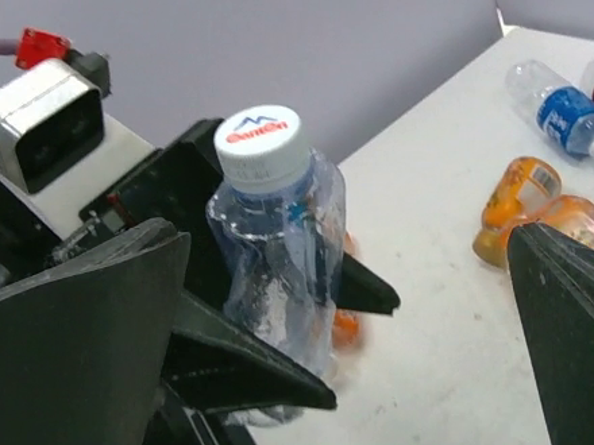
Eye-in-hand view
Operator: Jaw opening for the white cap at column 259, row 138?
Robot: roughly 3.0 centimeters
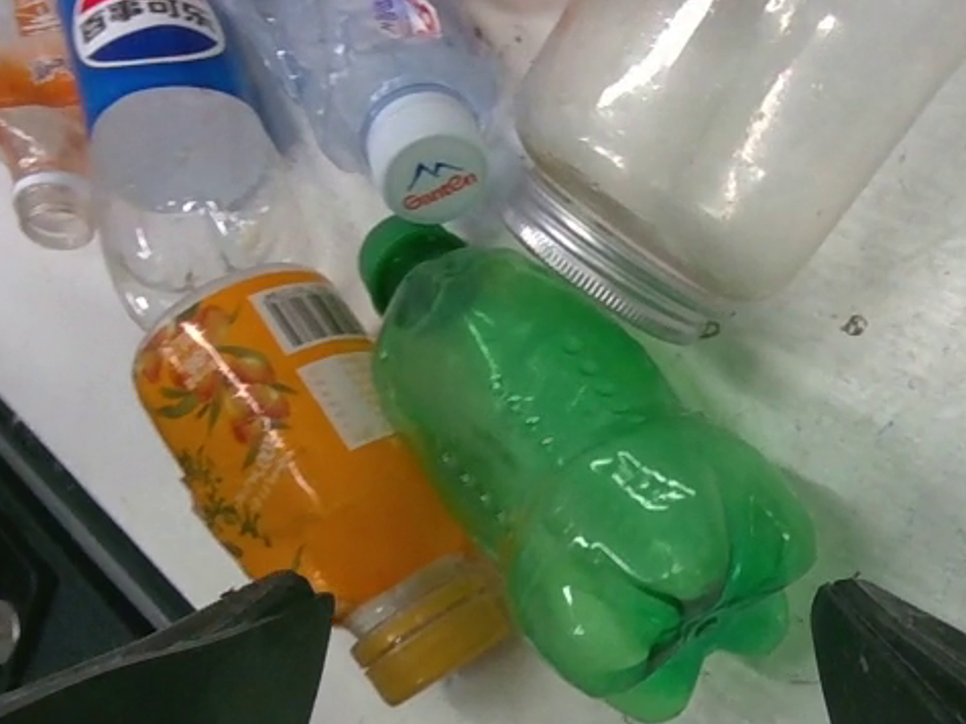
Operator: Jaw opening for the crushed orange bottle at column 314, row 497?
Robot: roughly 5.6 centimeters
